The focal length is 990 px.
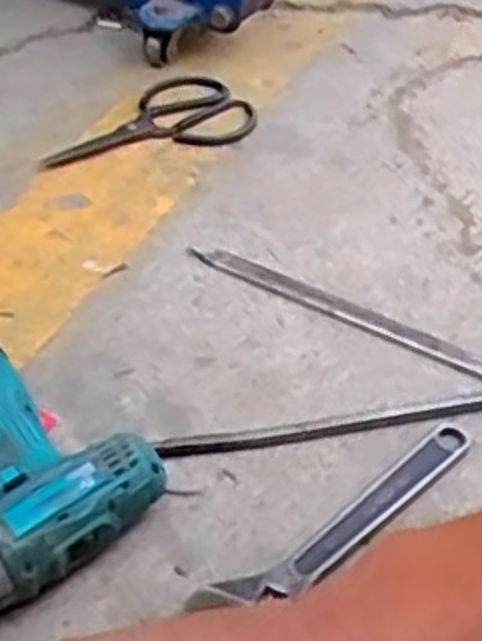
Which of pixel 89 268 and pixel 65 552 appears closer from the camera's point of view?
pixel 65 552

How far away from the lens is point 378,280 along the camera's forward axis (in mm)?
809

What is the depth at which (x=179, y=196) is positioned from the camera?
34.01 inches

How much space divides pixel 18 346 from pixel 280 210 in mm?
265

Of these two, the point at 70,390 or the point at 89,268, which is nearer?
the point at 70,390

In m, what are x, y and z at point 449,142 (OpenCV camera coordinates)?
(0.205, -0.175, 0.959)

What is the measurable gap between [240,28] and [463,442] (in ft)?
1.81

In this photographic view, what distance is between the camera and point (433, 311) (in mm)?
777

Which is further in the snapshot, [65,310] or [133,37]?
[133,37]

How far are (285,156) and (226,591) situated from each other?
465mm

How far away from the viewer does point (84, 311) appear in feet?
2.47

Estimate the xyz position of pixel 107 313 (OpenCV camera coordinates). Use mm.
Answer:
(-101, -6, 754)

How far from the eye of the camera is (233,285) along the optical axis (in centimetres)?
78.9

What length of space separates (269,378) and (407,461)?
0.12 m

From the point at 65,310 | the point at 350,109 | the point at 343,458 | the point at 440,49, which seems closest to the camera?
the point at 343,458

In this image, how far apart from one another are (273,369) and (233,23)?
0.43 m

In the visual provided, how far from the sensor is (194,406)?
70.3cm

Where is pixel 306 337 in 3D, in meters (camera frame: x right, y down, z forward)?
(0.050, 0.013, 0.754)

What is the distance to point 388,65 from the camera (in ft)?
3.48

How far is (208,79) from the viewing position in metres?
1.00

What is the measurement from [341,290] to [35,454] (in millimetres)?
297

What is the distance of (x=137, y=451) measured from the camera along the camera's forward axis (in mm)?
619

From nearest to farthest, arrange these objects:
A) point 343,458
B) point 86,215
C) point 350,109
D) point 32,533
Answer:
point 32,533 → point 343,458 → point 86,215 → point 350,109
